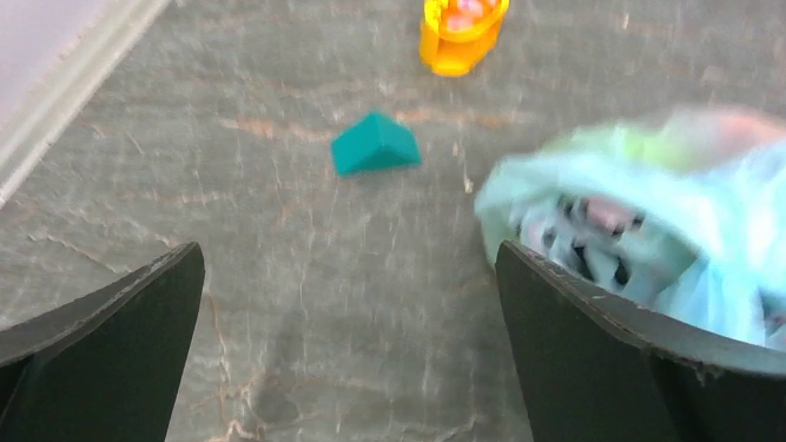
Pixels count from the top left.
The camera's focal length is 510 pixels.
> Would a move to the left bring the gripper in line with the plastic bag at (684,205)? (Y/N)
N
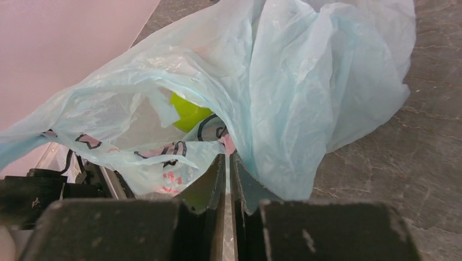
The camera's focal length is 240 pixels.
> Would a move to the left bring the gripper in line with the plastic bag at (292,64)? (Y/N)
N
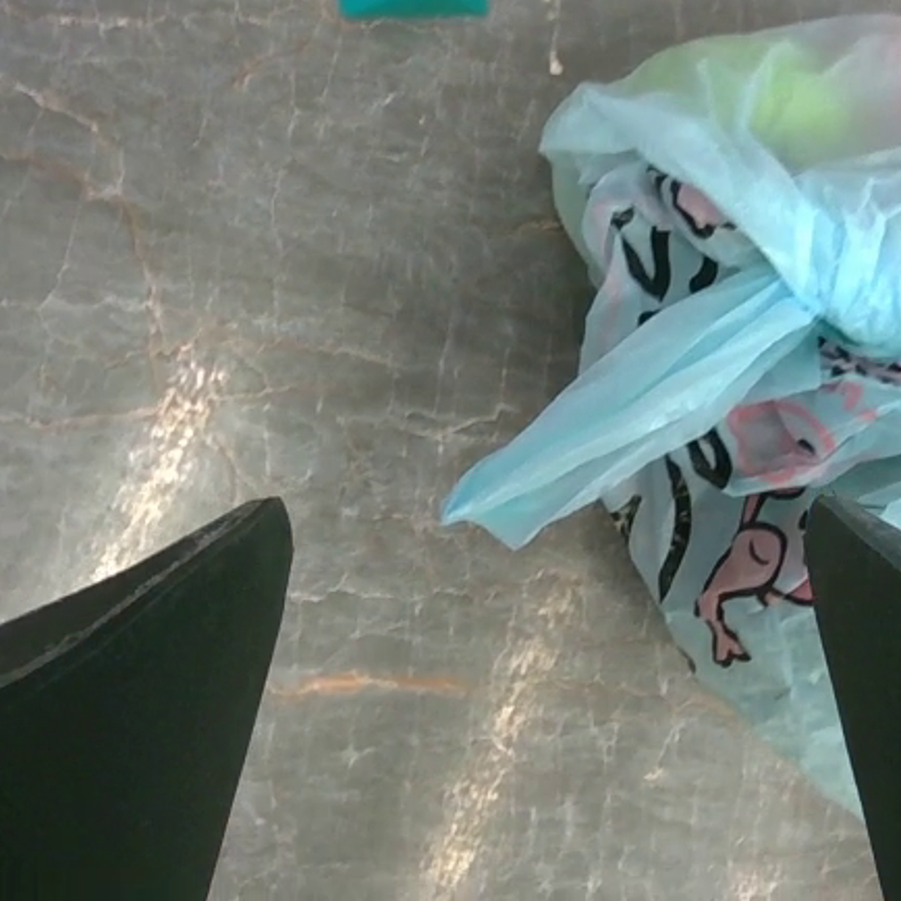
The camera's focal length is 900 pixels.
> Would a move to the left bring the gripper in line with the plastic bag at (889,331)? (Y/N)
N
